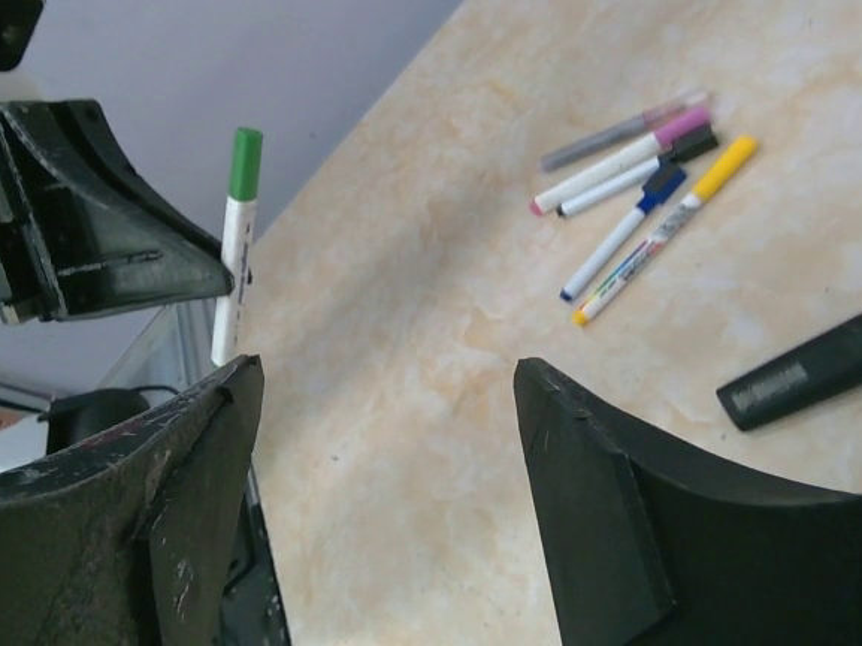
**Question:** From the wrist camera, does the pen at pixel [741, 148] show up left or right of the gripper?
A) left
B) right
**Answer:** B)

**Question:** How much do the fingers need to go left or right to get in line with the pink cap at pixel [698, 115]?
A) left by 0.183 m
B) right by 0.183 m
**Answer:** B)

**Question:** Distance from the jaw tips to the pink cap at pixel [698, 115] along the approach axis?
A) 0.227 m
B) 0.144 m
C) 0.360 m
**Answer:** A)

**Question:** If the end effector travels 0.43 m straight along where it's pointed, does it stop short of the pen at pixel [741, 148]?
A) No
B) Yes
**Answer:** A)

